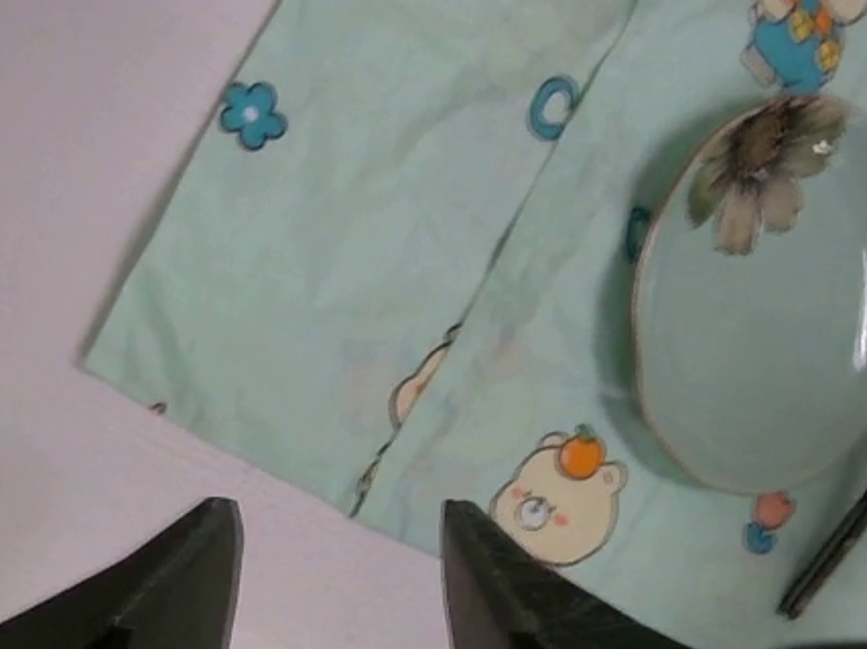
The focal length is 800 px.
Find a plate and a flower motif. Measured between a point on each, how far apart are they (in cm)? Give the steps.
Plate: pixel (772, 345), depth ≈ 41.6 cm
Flower motif: pixel (754, 163), depth ≈ 37.9 cm
Difference in the image plane ≈ 8.9 cm
Depth difference = 41.6 - 37.9 = 3.7 cm
Straight-line distance = √(difference in the image plane² + depth difference²) = √(8.9² + 3.7²) = 9.6 cm
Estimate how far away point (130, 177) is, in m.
0.281
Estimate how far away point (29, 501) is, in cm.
29.0
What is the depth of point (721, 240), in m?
0.385
